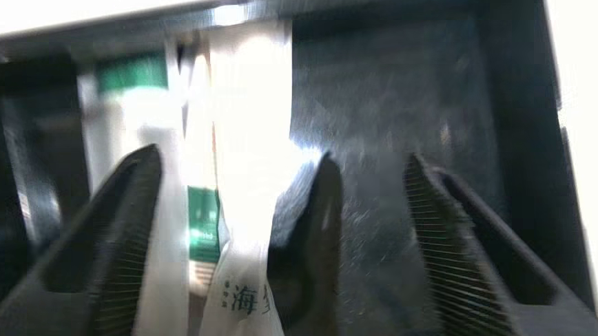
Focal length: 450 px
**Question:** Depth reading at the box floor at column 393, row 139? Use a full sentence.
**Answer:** The camera depth at the box floor at column 393, row 139 is 19.8 centimetres.

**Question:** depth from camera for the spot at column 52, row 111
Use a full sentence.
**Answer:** Seen from the camera, the spot at column 52, row 111 lies at a depth of 17.0 centimetres.

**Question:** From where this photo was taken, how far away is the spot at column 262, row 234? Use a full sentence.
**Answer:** Looking through the camera, the spot at column 262, row 234 is about 17.4 centimetres away.

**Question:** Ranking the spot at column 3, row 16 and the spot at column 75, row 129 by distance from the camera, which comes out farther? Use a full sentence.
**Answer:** Comparing the spot at column 3, row 16 with the spot at column 75, row 129, the object at greater depth is the spot at column 75, row 129.

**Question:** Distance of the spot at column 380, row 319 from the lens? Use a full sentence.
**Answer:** Along the camera's viewing axis, the spot at column 380, row 319 is 19.5 centimetres out.

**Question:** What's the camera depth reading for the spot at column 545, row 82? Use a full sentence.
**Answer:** The spot at column 545, row 82 sits 17.5 centimetres from the camera.

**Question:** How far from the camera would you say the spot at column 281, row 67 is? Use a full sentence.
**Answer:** The spot at column 281, row 67 has a depth from the camera of 18.2 centimetres.

